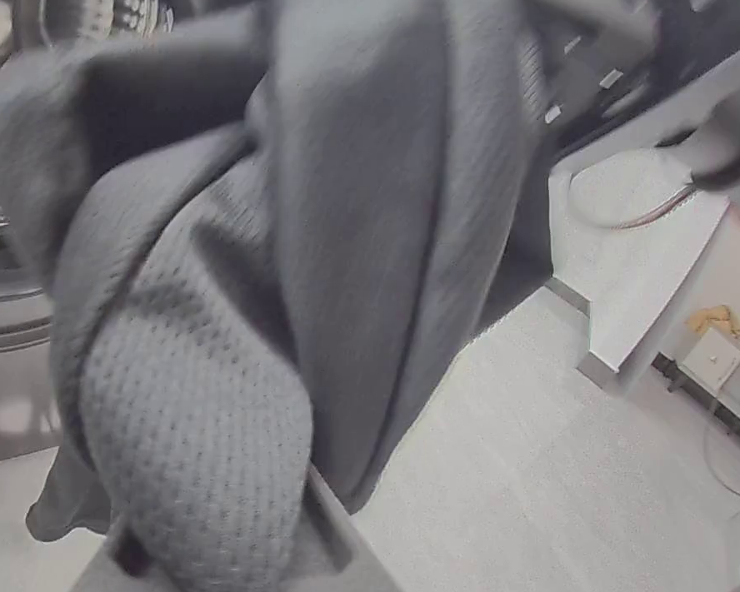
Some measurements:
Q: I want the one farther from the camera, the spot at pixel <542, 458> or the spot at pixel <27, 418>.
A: the spot at pixel <542, 458>
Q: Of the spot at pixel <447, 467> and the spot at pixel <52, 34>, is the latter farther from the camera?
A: no
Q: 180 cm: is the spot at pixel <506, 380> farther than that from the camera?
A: no
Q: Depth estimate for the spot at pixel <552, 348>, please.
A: approximately 188.2 cm
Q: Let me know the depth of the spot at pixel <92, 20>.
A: approximately 39.8 cm
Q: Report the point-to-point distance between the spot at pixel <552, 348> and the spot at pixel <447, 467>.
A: approximately 112.6 cm
